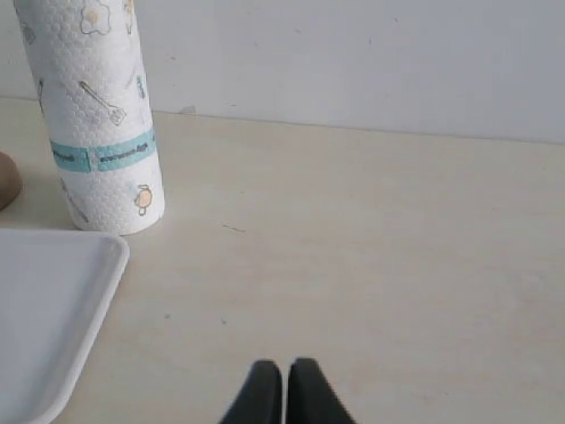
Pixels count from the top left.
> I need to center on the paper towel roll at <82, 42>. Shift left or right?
Left
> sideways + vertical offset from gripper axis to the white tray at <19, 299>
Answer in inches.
Left by 7.4 inches / down by 3.9 inches
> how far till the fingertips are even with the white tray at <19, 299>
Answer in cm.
Approx. 26.3 centimeters
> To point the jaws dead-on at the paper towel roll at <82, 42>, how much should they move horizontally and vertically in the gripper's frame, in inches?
Left by 5.3 inches / up by 2.7 inches
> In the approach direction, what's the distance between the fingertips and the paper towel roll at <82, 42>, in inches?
Approx. 12.0 inches
